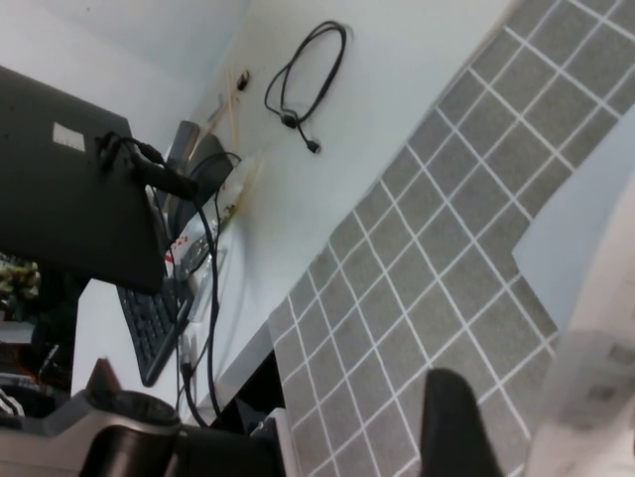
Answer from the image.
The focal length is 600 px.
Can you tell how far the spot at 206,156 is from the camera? 97.4 centimetres
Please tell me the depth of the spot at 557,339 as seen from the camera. 35.5 centimetres
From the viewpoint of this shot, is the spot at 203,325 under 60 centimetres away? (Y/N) N
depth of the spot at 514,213 41.1 centimetres
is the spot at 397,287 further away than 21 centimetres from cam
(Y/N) Y
